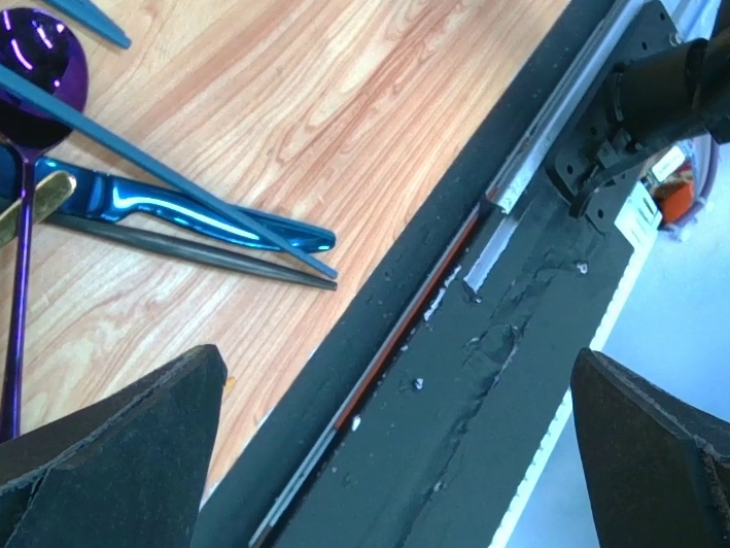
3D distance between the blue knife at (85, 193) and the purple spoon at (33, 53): 5 centimeters
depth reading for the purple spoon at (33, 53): 26 centimeters
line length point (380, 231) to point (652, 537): 27 centimeters
